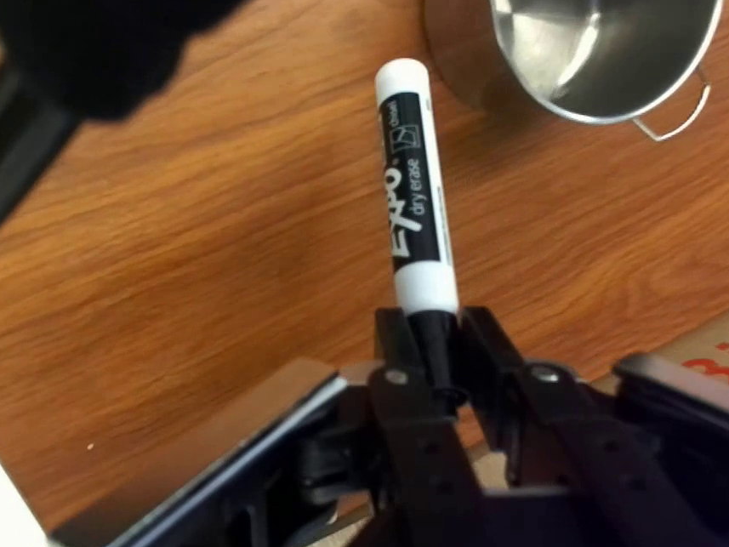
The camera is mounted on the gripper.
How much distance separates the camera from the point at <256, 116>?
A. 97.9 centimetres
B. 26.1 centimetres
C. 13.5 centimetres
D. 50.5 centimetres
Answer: B. 26.1 centimetres
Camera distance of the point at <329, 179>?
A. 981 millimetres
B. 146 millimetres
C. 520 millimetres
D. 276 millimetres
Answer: D. 276 millimetres
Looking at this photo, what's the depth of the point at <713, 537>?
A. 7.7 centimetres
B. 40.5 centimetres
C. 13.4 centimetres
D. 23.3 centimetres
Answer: A. 7.7 centimetres
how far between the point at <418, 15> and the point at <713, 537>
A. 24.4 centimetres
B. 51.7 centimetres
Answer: A. 24.4 centimetres
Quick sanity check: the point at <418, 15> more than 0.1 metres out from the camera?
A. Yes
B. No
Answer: A. Yes
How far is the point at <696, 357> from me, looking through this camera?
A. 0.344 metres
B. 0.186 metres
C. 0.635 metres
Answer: A. 0.344 metres
